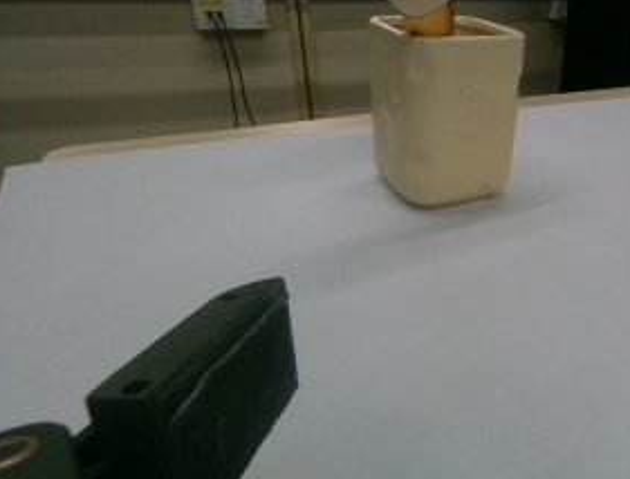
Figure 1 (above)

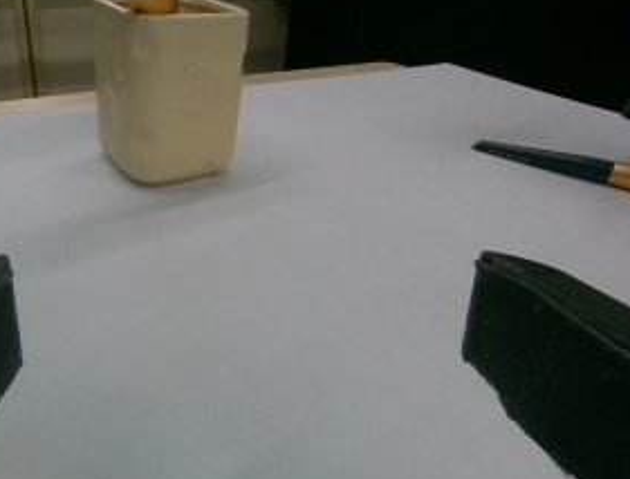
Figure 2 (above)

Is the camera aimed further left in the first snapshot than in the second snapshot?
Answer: yes
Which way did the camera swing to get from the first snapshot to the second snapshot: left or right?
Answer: right
